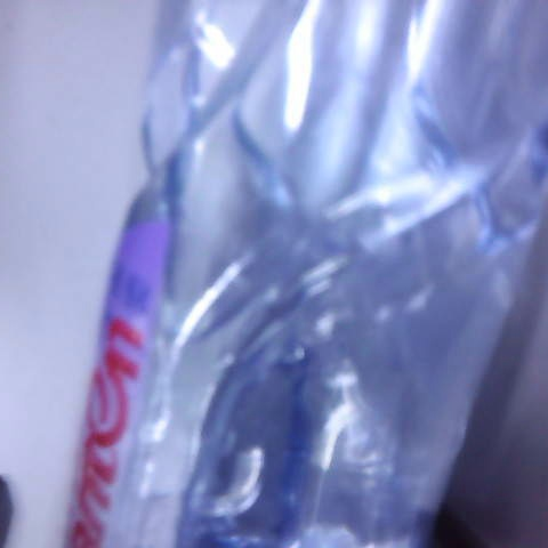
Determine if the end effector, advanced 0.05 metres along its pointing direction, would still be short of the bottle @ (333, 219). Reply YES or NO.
NO
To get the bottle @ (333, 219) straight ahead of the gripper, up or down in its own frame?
up
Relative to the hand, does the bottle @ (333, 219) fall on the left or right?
right
